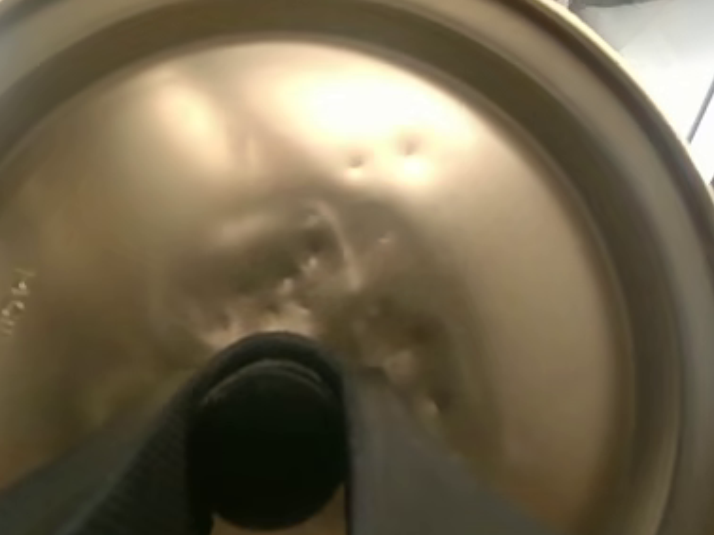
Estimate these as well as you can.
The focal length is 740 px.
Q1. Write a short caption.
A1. A gripper at the black knob of a dented, shiny metal lid.

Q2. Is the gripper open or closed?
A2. The gripper looks partly closed, with its grey fingers on either side of a round black knob.

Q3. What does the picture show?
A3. A close-up of a large, round, shiny metal object like a pot lid, with small dents and a black knob-like part between dark grey gripper fingers.

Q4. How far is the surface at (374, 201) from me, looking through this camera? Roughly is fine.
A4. approximately 14 cm

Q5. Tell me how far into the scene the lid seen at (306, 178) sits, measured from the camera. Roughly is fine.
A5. approximately 14 cm

